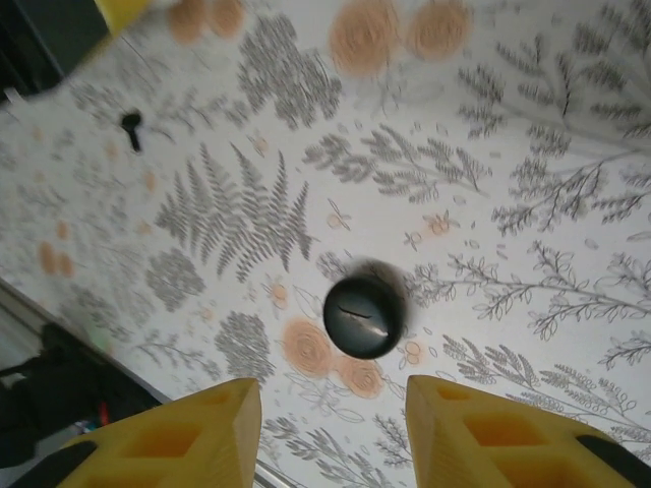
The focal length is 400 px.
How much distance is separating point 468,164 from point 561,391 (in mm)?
119

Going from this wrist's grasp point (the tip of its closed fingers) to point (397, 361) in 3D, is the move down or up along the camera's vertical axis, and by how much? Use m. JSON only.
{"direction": "down", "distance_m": 0.034}

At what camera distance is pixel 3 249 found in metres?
0.513

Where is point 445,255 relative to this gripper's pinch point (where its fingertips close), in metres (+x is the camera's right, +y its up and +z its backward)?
(0.061, 0.029, -0.117)

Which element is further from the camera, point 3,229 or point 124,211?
point 3,229

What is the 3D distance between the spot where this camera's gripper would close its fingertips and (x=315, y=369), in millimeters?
181

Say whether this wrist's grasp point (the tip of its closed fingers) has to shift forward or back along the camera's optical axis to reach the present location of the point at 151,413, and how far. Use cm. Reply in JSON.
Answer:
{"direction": "back", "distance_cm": 2.1}

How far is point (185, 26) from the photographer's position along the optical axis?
0.284 m

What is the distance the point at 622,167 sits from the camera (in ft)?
0.543

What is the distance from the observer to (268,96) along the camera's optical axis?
0.838 feet

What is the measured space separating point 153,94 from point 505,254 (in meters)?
0.284

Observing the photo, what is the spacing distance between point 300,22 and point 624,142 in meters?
0.181

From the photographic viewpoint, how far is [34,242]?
0.463 m

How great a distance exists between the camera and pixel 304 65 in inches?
9.37

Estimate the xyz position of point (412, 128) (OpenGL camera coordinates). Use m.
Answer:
(0.044, 0.061, -0.210)

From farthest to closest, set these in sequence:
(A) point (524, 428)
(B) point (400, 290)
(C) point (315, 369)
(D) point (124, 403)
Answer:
(D) point (124, 403), (C) point (315, 369), (B) point (400, 290), (A) point (524, 428)

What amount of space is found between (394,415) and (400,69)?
0.199 metres

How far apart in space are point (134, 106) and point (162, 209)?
0.089 m

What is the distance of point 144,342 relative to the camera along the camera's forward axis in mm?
370

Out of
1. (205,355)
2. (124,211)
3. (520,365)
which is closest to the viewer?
(520,365)

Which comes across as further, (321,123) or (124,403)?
(124,403)

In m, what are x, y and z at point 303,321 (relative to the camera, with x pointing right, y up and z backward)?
(-0.017, -0.052, -0.267)

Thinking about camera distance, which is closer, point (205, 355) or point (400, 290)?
point (400, 290)

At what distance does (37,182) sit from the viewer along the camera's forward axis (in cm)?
43.7

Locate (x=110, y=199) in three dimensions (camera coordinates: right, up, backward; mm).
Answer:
(-203, 41, -366)

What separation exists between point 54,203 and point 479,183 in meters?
0.434

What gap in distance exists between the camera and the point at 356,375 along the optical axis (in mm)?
251
